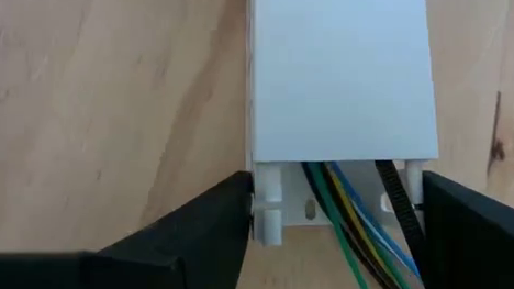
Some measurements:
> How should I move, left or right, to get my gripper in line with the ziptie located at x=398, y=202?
right
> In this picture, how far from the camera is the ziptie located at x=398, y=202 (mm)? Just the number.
93
